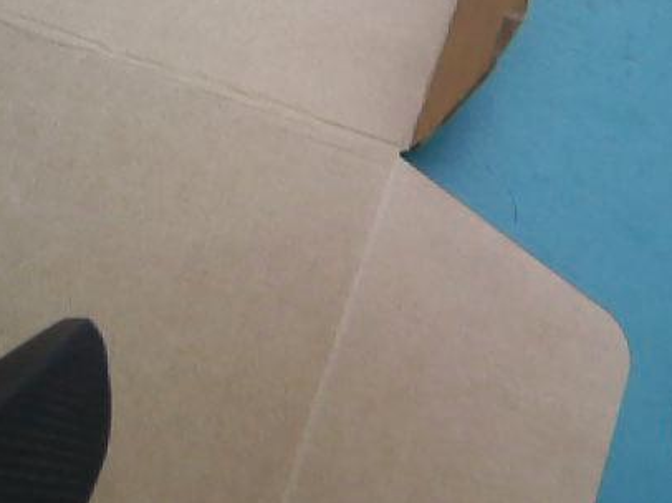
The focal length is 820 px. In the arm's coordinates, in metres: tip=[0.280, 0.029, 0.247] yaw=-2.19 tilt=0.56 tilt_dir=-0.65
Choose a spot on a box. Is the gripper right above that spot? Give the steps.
Box: at (161, 40)
Spot straight below the gripper: (378, 351)
Error right in the image ≈ -0.085 m
Error up in the image ≈ 0.112 m
Image right, in the arm's axes = (cos(yaw), sin(yaw)) = (cos(-2.19), sin(-2.19)) = (-0.580, -0.814)
Image up, in the arm's axes = (-sin(yaw), cos(yaw)) = (0.814, -0.580)
Move = error right × image right + error up × image up = -0.085 × (-0.580, -0.814) + 0.112 × (0.814, -0.580) = (0.140, 0.004) m
Target = tip + move = (0.280, 0.029) + (0.140, 0.004) = (0.420, 0.033) m
Length of the move = √(0.140² + 0.004²) = 0.140 m
Lined up (within 0.02 m)? 0.140 ≥ 0.02, so no
